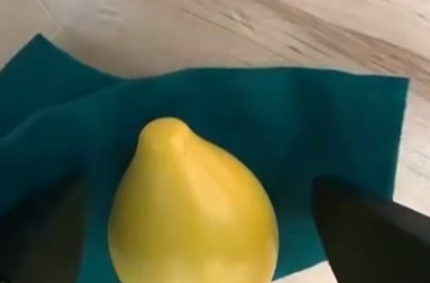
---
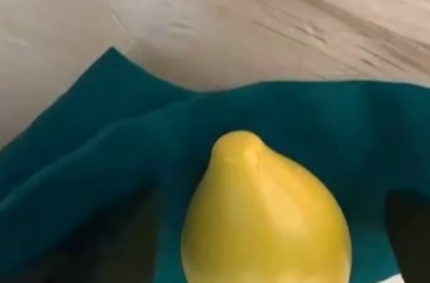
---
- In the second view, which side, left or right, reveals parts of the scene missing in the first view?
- Left
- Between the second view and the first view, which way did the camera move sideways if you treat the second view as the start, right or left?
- Right
